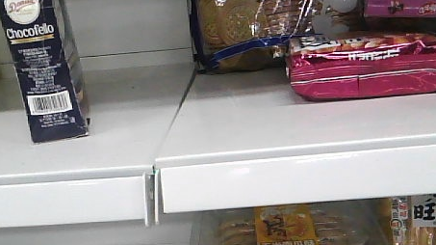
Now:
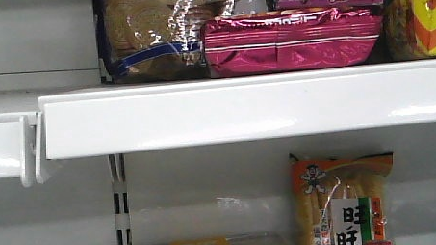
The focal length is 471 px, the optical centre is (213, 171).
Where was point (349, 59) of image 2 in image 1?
[432, 87]
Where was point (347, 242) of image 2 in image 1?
[425, 214]
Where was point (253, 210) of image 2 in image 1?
hidden
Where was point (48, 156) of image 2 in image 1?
[164, 211]
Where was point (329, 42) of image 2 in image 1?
[412, 74]
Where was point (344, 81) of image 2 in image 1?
[413, 152]
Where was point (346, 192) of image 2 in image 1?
hidden
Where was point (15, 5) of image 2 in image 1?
out of view
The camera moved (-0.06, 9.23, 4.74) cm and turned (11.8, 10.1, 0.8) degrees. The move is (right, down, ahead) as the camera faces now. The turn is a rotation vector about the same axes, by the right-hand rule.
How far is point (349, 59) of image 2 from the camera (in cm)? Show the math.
In image 1: (432, 87)
Lens distortion: small
With the camera's turn undone = (432, 87) rotated by (-11.8, -10.1, -0.8) degrees = (335, 185)
Shift in y = 185 − 59 = 126 px
Pixels from centre = 185 − 171 = 14 px
Depth = (focal length × move down − pixels from centre × move ahead) ÷ shift = (471 × 9.23 − 14 × 4.74) ÷ 126 = (4347.33 − 66.36) ÷ 126 = 4280.97 ÷ 126 = 34.0 cm
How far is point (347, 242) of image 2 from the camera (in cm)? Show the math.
In image 1: (425, 214)
Lens distortion: small
With the camera's turn undone = (425, 214) rotated by (-11.8, -10.1, -0.8) degrees = (339, 307)
Shift in y = 307 − 242 = 65 px
Pixels from centre = 307 − 171 = 136 px
Depth = (focal length × move down − pixels from centre × move ahead) ÷ shift = (471 × 9.23 − 136 × 4.74) ÷ 65 = (4347.33 − 644.64) ÷ 65 = 3702.69 ÷ 65 = 57.0 cm
